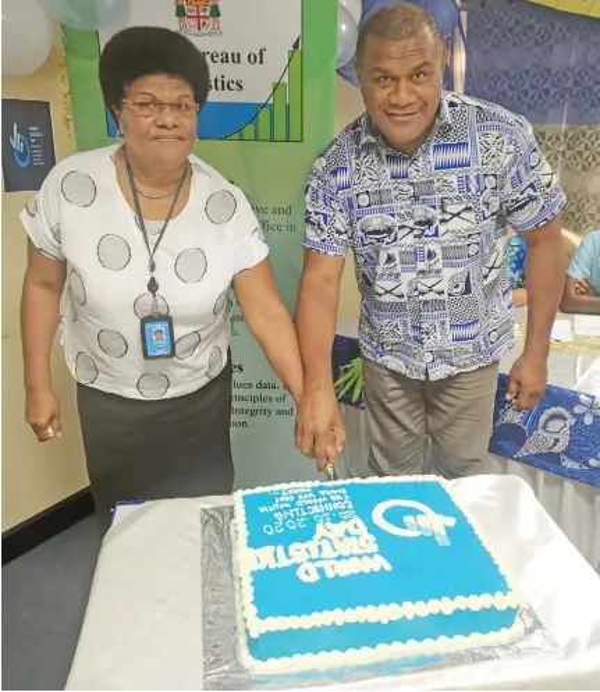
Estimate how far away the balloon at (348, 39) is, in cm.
160.6
